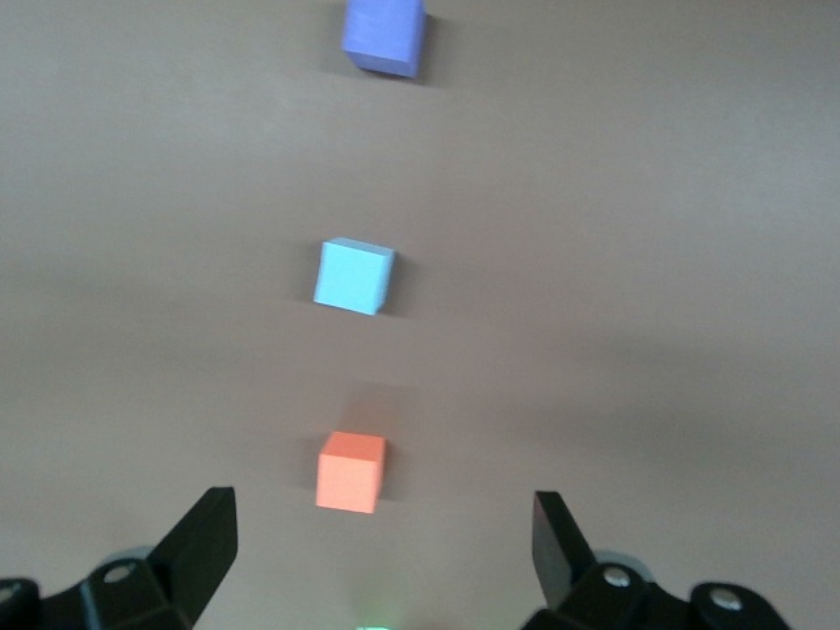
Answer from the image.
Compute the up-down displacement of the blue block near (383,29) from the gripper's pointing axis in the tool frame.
up: 27.6 cm
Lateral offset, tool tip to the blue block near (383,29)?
left: 2.1 cm
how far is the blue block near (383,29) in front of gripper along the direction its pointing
30.8 cm
